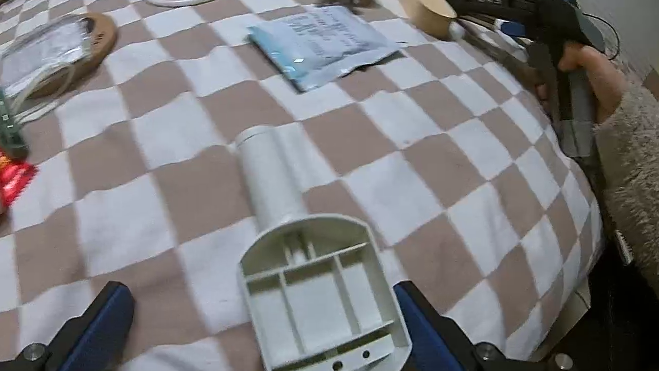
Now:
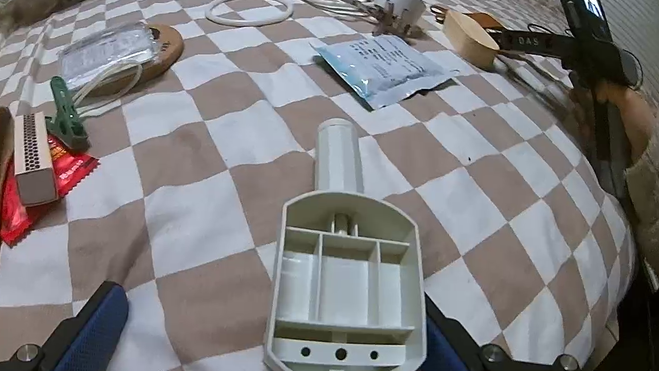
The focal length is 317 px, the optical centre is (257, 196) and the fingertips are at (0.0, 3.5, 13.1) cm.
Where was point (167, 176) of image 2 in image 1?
[96, 180]
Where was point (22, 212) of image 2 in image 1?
out of view
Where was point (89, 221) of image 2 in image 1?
[31, 229]
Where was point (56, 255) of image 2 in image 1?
[7, 265]
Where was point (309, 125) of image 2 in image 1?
[233, 115]
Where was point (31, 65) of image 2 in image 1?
out of view
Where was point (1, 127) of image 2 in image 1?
out of view
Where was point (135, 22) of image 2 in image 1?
[72, 14]
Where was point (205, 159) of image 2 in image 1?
[129, 159]
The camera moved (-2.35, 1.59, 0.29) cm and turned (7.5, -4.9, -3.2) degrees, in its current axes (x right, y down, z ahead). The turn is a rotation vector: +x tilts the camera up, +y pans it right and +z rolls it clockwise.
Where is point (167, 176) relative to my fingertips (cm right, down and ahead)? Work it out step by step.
In image 1: (96, 180)
Lens distortion: too large to triangulate
Estimated depth ≈ 13.8 cm
Right of the camera = (x − centre x) × depth / focal length = (167 − 257) × 13.8 / 317 = -3.9 cm
Down from the camera = (y − centre y) × depth / focal length = (176 − 196) × 13.8 / 317 = -0.9 cm
From the fingertips = (right, down, depth) − fingertips = (-3.9, -0.9, 13.8) − (0.0, 3.5, 13.1) = (-3.9, -4.4, 0.7) cm
Is that point where the fingertips would close? no
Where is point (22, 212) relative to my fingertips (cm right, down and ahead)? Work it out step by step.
In image 1: out of view, so can't triangulate
Estimated depth ≈ 12.0 cm
Right of the camera ≈ -11.1 cm
Down from the camera ≈ 0.8 cm
From the fingertips = (right, down, depth) − fingertips = (-11.1, 0.8, 12.0) − (0.0, 3.5, 13.1) = (-11.1, -2.7, -1.1) cm
Is that point where the fingertips would close? no
